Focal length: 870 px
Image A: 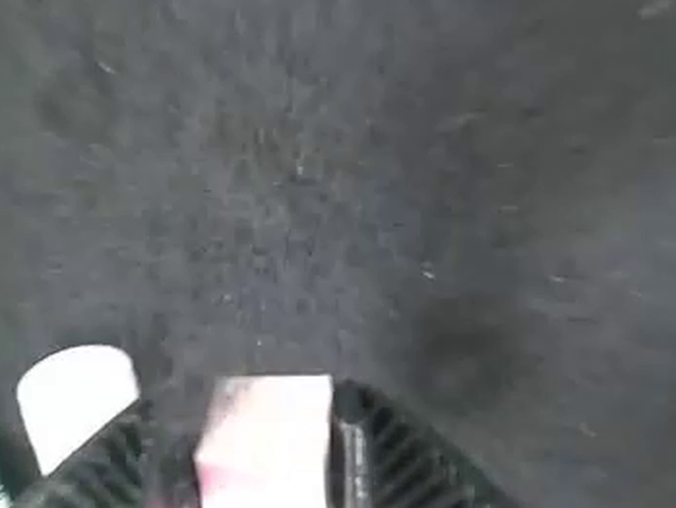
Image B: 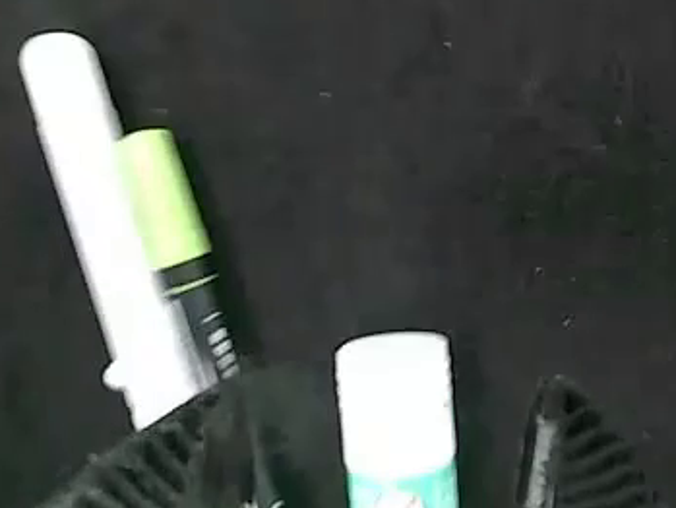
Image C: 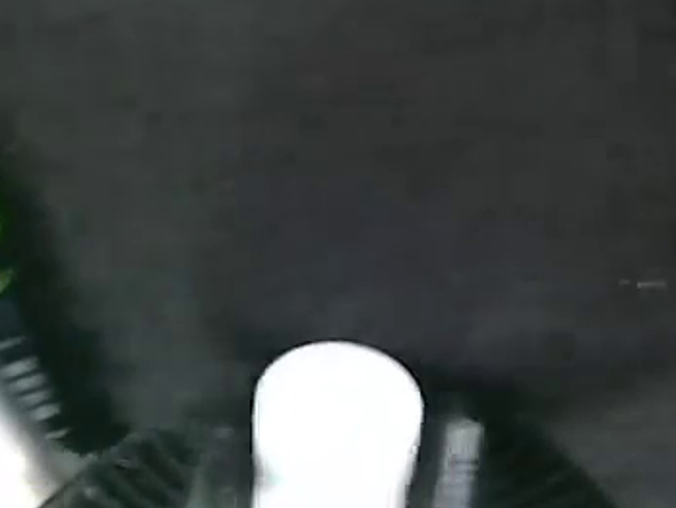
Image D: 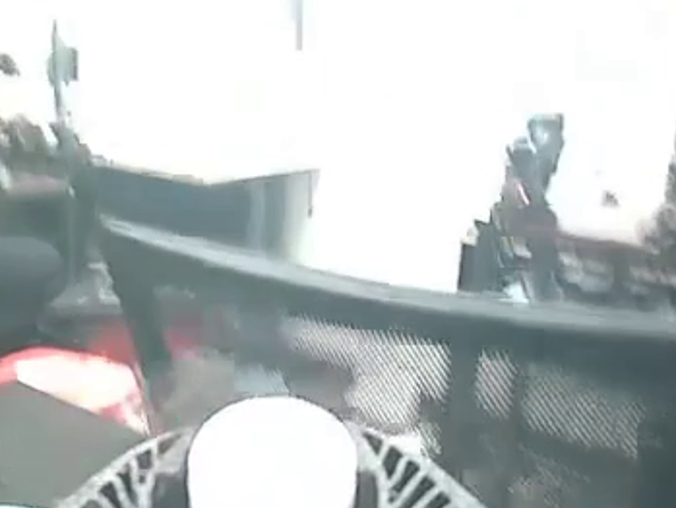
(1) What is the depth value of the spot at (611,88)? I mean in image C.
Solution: The camera is 8.6 cm from the spot at (611,88).
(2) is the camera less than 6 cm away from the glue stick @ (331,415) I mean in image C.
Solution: No
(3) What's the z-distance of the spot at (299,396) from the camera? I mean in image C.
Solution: Its depth is about 10.4 cm.
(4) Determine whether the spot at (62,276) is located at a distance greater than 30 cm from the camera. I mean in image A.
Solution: No
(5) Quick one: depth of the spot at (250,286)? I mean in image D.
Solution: The depth is 57.3 cm.
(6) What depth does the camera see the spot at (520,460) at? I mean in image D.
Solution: It's about 55.1 cm away.
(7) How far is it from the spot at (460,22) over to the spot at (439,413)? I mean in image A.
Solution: Approximately 7.9 cm.
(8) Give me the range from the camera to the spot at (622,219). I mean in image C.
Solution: 9.5 cm or so.
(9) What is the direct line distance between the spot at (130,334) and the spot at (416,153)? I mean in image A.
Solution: Approximately 6.7 cm.
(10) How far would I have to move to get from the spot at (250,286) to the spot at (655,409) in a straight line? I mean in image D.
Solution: Straight line: 26.3 cm.
